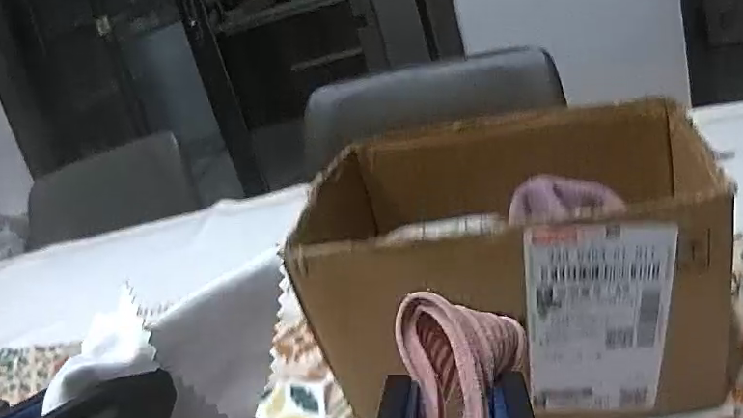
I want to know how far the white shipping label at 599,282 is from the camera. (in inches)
Depth: 11.2 inches.

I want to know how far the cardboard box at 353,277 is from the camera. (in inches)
Depth: 11.9 inches.

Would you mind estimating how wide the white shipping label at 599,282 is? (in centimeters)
The white shipping label at 599,282: about 7.3 centimeters.

